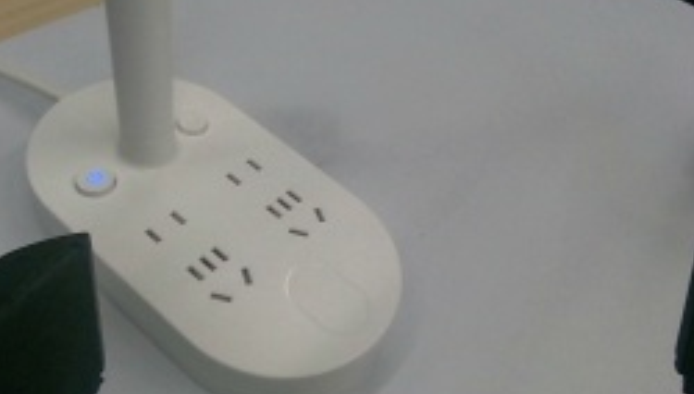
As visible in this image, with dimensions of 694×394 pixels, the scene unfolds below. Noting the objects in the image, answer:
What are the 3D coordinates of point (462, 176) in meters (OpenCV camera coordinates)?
(0.064, -0.011, 0.337)

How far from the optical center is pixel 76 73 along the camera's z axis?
0.327m

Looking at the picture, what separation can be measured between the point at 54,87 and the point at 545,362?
10.60 inches

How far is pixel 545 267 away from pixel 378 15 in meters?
0.213

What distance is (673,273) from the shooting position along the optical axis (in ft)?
1.062

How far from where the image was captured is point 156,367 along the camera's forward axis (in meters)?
0.233

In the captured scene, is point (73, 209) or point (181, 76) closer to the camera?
point (73, 209)

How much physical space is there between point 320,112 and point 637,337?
7.96 inches

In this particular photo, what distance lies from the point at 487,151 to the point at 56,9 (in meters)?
0.290

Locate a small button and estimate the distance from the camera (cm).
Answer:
[95,181], 24.3 cm

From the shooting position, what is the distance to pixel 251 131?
0.281 meters

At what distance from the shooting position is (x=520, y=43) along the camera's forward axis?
0.436 metres

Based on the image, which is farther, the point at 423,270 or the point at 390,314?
the point at 423,270

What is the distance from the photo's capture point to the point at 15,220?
0.262 metres

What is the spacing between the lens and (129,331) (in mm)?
240

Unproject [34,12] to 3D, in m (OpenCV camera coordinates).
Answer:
(-0.201, -0.119, 0.385)

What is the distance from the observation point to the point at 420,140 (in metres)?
0.350

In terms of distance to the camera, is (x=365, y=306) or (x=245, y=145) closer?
(x=365, y=306)
